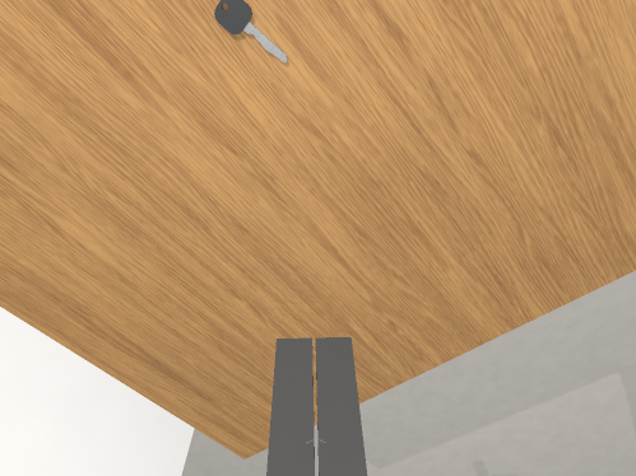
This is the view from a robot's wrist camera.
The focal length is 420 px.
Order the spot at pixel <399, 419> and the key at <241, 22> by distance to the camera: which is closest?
key at <241, 22>

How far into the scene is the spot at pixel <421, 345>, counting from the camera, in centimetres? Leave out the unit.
43.5

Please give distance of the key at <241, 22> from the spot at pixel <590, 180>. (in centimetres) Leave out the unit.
28.8

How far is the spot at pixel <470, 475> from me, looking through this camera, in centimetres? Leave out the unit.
214.6

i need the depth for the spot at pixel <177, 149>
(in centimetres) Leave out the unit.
32.3

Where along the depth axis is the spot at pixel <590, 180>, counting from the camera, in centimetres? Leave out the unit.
33.5

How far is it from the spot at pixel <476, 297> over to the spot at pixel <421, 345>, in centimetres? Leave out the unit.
7.8

